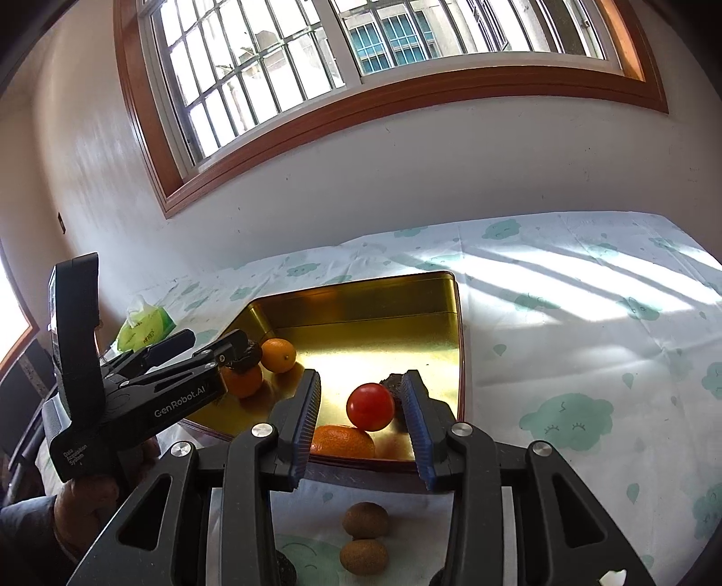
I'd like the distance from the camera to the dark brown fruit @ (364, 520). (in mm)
~116 mm
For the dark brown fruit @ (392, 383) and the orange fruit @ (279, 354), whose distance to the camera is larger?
The orange fruit
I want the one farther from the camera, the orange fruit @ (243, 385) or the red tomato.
The orange fruit
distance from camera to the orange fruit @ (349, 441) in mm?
~146 mm
